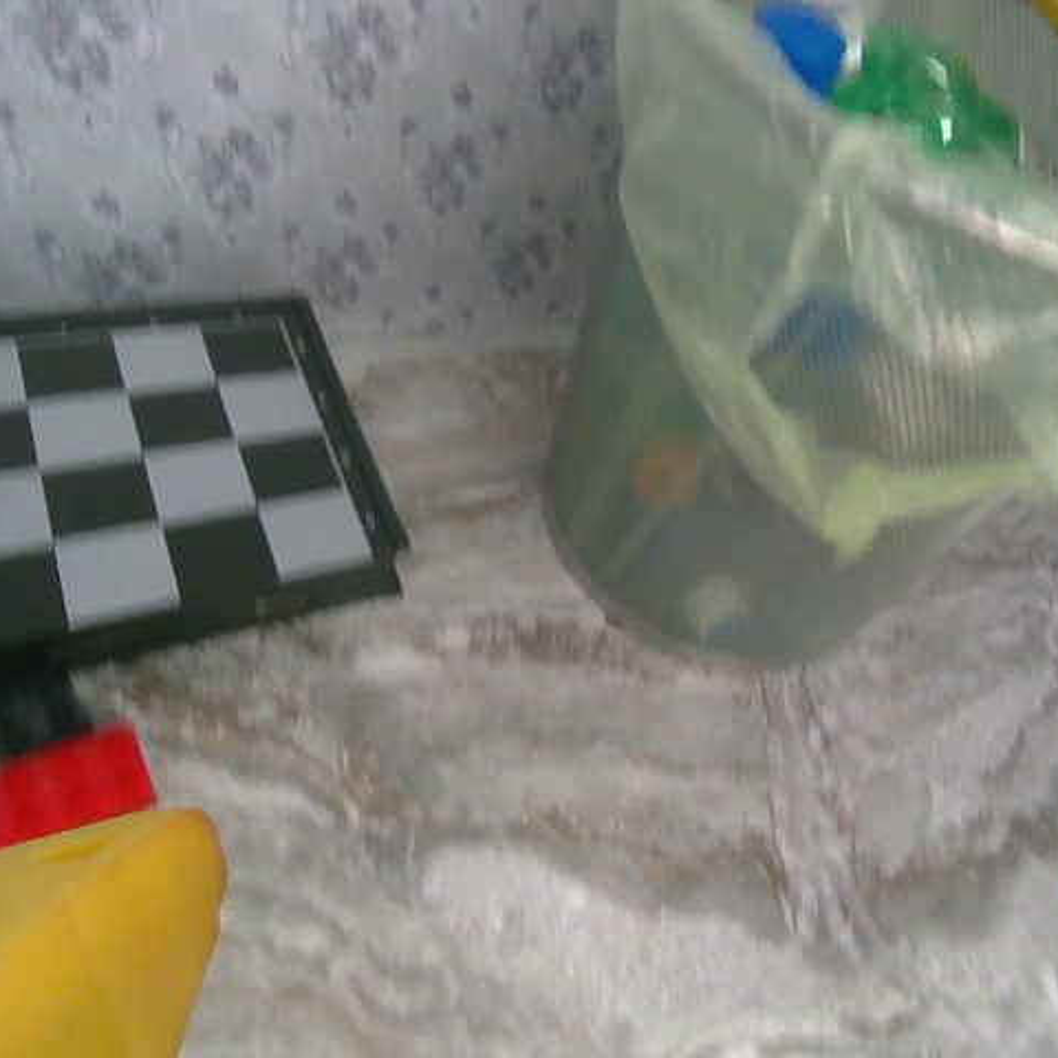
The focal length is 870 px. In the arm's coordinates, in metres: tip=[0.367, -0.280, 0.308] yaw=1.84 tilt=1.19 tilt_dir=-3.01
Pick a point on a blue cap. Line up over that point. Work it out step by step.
Blue cap: pixel (810, 38)
Going straight down, the gripper lands: below the picture
Gap right in the picture: about 0.054 m
Gap up in the picture: about 0.269 m
Picture right, in the arm's axes = (cos(yaw), sin(yaw)) = (cos(1.84), sin(1.84)) = (-0.266, 0.964)
Picture up, in the arm's axes = (-sin(yaw), cos(yaw)) = (-0.964, -0.266)
Move = gap right * picture right + gap up * picture up = 0.054 * (-0.266, 0.964) + 0.269 * (-0.964, -0.266) = (-0.274, -0.019) m
New position = tip + move = (0.367, -0.280) + (-0.274, -0.019) = (0.093, -0.299) m
Distance to move = sqrt((-0.274)^2 + (-0.019)^2) = 0.275 m
Lined up before the move (within 0.02 m)? 0.275 >= 0.02, so no
